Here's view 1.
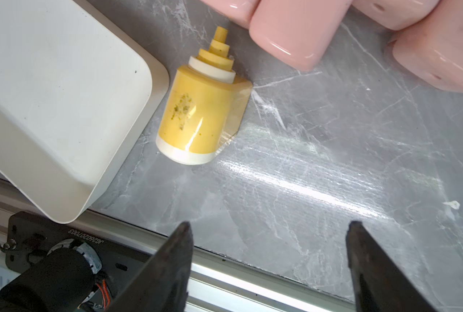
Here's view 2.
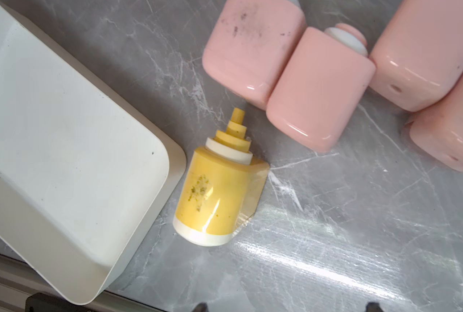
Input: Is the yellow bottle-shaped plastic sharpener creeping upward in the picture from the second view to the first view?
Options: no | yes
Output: yes
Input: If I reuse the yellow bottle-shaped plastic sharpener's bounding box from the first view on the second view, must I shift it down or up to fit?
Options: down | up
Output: down
